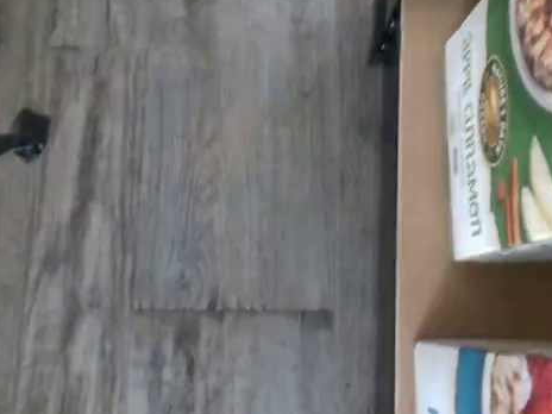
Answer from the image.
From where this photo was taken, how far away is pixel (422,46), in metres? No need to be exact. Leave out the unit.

0.42

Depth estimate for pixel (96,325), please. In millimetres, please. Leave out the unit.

469

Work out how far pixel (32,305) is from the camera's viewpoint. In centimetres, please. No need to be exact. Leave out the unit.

47

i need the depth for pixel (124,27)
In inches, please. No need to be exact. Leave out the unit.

20

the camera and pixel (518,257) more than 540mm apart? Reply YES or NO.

NO

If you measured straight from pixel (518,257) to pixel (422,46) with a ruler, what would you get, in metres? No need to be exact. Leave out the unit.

0.14

